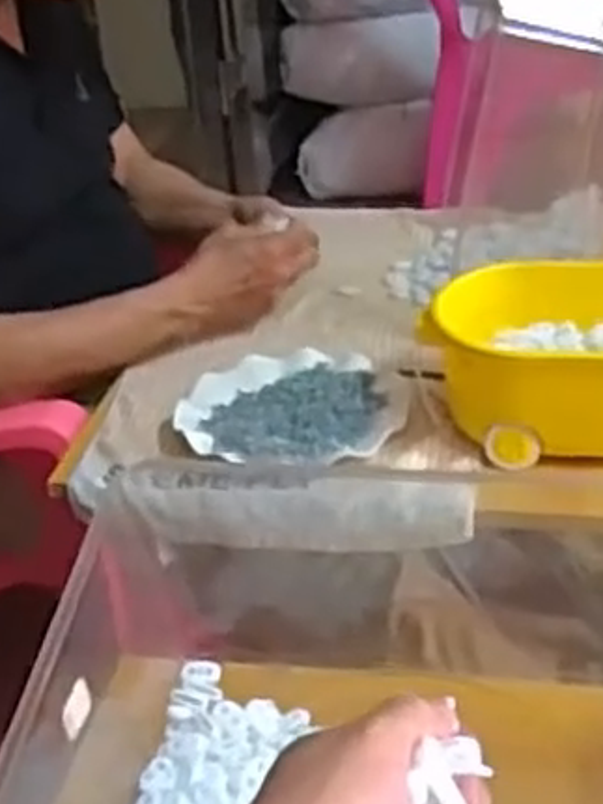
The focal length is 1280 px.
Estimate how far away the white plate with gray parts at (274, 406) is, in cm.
105.3
